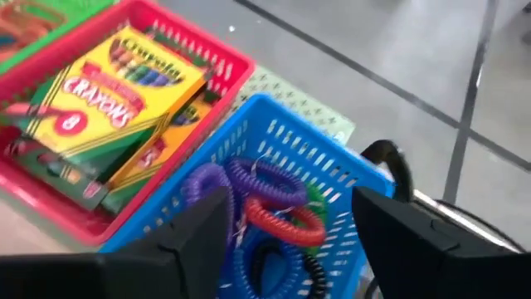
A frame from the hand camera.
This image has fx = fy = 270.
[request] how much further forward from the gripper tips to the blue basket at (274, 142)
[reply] 9.3 cm
